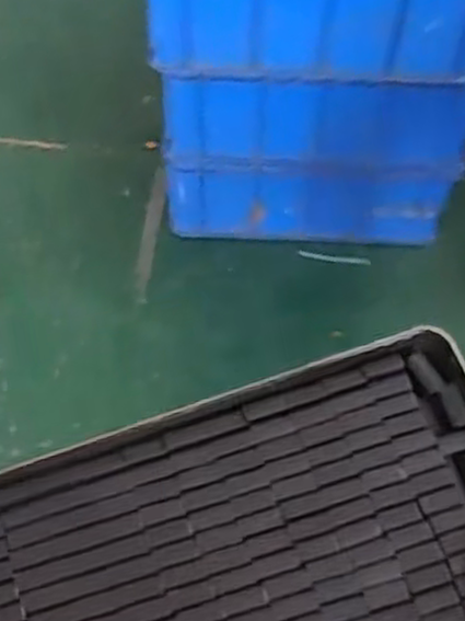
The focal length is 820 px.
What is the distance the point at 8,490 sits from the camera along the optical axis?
0.57 metres

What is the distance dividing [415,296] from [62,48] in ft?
3.32

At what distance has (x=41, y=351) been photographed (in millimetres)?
1614

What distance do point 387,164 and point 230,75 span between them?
36.8cm

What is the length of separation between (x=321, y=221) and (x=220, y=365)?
362 millimetres

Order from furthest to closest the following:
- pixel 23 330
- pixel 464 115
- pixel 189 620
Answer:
pixel 23 330
pixel 464 115
pixel 189 620

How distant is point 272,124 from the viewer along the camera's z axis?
60.29 inches

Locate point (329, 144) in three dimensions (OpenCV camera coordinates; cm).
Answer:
(18.0, -30.9, 155.5)

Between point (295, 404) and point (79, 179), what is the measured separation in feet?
4.41

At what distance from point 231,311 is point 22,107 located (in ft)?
2.32

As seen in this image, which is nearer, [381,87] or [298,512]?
[298,512]

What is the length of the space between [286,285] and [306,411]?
1.10 meters

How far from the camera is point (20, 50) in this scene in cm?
194.6

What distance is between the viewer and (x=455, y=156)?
61.35 inches

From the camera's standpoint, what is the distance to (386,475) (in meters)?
0.60

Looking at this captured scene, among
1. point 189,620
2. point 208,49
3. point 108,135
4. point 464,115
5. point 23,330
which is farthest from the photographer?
point 108,135

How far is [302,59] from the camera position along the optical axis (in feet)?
4.46

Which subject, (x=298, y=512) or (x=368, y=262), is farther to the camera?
(x=368, y=262)

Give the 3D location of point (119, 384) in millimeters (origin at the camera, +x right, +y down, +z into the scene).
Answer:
(-222, 147, 1606)

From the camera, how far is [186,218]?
1702mm

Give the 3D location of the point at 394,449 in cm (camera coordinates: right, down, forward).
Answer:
(11.8, 10.2, 60.6)

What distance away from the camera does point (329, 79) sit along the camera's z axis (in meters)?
1.41
